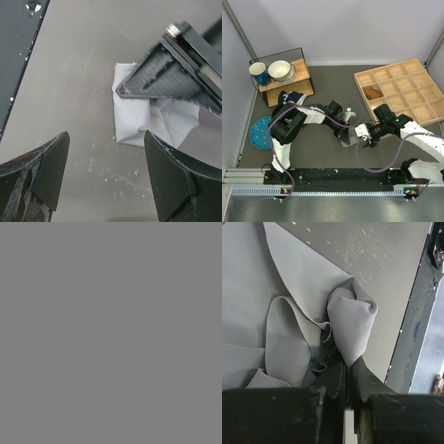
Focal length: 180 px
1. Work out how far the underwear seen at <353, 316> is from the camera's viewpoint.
116 mm.
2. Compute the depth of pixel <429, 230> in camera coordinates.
254 mm.
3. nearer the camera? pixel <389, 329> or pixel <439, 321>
Pixel <389, 329>.
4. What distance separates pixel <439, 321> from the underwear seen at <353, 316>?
387 mm.
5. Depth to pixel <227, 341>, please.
88 mm.
